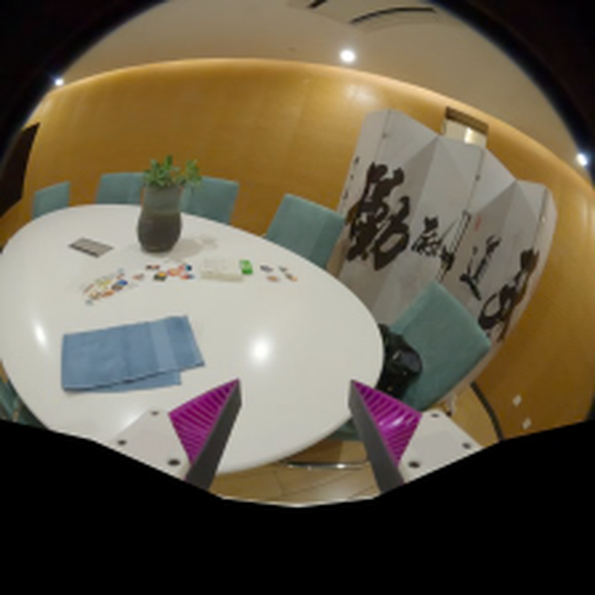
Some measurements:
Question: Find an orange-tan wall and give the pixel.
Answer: (266, 120)

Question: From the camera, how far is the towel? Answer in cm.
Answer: 41.8 centimetres

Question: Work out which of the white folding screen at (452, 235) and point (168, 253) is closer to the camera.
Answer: point (168, 253)

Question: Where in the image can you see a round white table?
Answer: (266, 333)

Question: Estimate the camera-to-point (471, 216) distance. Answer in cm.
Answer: 107.8 centimetres

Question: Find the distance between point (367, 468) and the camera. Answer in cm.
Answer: 101.2 centimetres

